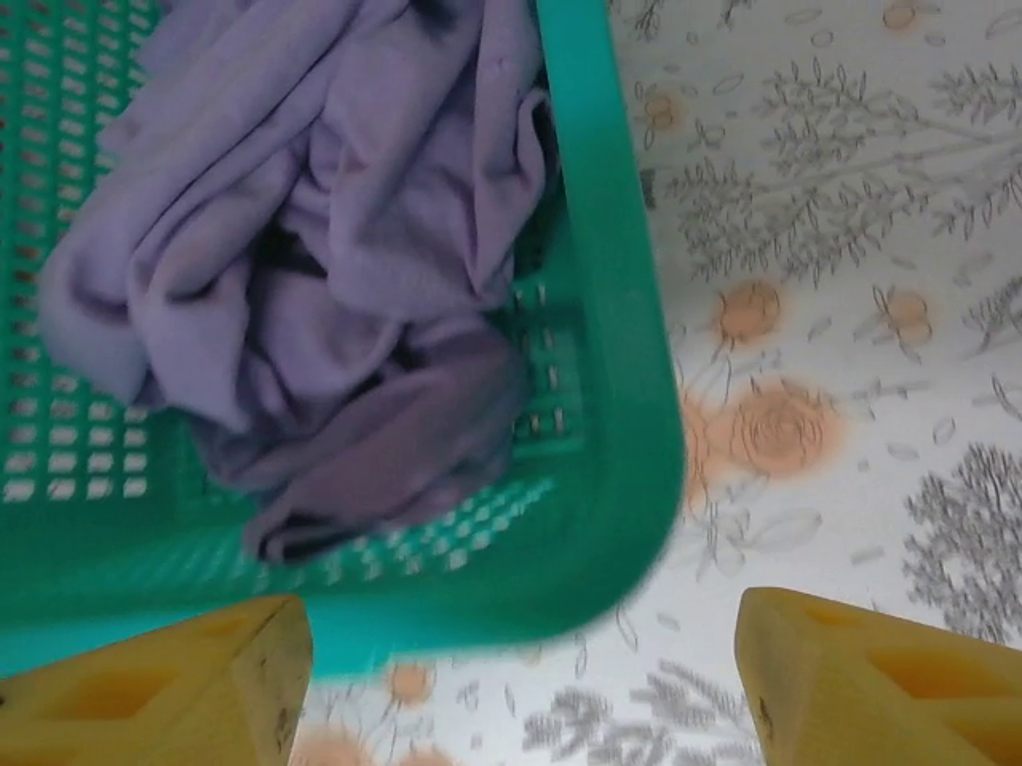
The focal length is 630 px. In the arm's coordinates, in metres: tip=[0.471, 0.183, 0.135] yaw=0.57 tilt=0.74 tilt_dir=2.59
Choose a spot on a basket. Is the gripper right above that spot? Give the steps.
Basket: pixel (118, 538)
Going straight down, the gripper lands at: (552, 607)
Gap right in the picture ≈ -0.207 m
Gap up in the picture ≈ 0.009 m
Picture right, in the arm's axes = (cos(yaw), sin(yaw)) = (cos(0.57), sin(0.57)) = (0.842, 0.540)
Picture up, in the arm's axes = (-sin(yaw), cos(yaw)) = (-0.540, 0.842)
Move = gap right × picture right + gap up × picture up = -0.207 × (0.842, 0.540) + 0.009 × (-0.540, 0.842) = (-0.179, -0.104) m
New position = tip + move = (0.471, 0.183) + (-0.179, -0.104) = (0.292, 0.079) m
Length of the move = √((-0.179)² + (-0.104)²) = 0.207 m
Lined up (within 0.02 m)? 0.207 ≥ 0.02, so no
